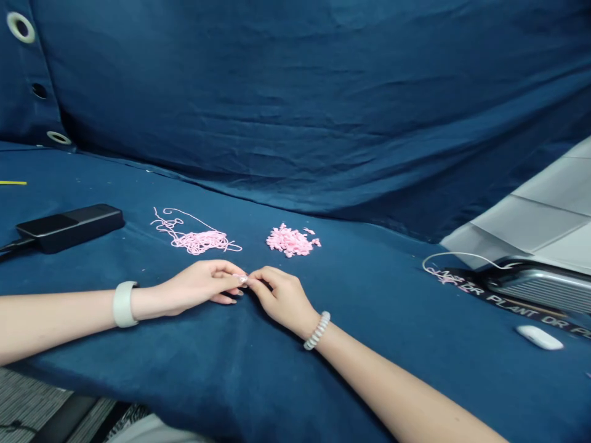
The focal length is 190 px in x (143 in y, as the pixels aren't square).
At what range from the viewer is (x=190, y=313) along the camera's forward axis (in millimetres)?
232

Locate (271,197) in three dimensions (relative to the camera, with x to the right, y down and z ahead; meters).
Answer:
(-0.089, -0.111, 0.682)

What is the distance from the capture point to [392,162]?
0.62 m

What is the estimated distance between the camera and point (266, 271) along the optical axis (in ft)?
0.92

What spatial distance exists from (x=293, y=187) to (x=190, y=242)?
452mm

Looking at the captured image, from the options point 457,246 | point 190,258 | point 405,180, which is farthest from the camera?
point 457,246

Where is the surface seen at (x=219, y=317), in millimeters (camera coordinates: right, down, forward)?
(-101, 172, 242)

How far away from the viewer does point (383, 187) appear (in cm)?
66.4

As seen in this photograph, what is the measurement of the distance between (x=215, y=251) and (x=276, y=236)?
6.32 inches

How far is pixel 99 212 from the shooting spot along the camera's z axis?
267 millimetres

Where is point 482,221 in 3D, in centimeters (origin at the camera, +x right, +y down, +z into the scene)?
(52.7, 0.0, 72.3)

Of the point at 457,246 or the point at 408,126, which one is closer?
the point at 408,126

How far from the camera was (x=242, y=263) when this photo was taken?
35.6 cm

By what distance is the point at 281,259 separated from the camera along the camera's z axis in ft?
1.37

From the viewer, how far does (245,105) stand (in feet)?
1.65

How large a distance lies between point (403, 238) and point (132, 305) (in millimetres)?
809

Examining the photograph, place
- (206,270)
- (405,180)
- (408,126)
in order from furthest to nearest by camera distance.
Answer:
(405,180) → (408,126) → (206,270)

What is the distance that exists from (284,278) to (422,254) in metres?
0.58

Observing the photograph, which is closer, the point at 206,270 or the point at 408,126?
the point at 206,270

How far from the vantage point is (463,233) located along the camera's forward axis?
0.76m

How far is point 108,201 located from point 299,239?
0.48m

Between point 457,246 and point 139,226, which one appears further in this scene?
point 457,246

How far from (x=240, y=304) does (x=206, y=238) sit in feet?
0.61
